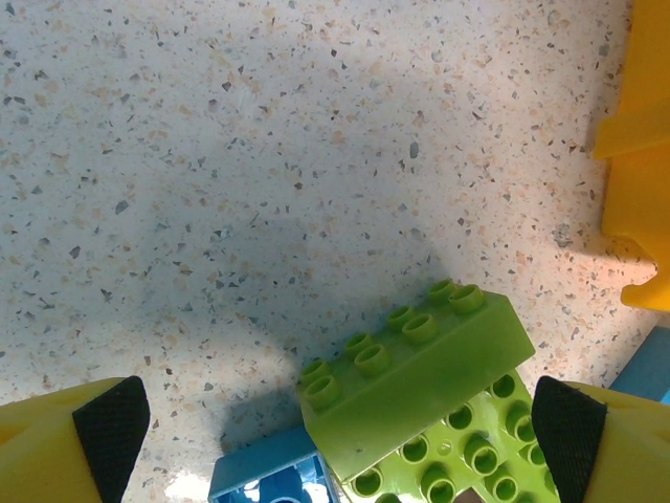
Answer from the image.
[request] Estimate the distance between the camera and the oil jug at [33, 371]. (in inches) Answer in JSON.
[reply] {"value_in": null}
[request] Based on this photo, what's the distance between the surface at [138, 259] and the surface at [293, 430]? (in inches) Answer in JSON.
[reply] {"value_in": 2.8}
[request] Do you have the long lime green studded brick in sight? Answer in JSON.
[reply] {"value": true}
